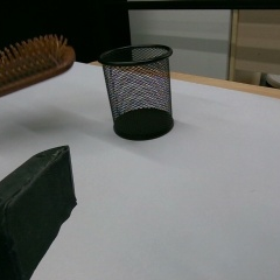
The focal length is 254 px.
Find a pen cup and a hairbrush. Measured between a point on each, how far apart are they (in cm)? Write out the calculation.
Pen cup: at (140, 89), depth ≈ 29.0 cm
Hairbrush: at (23, 65), depth ≈ 31.5 cm
Difference across the image ≈ 15.2 cm
Depth difference = 31.5 − 29.0 = 2.5 cm
Distance = √(difference across the image² + depth difference²) = √(15.2² + 2.5²) = 15.4 cm
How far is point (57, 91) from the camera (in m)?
0.494
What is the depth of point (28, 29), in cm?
134.0
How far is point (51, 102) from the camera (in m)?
0.449
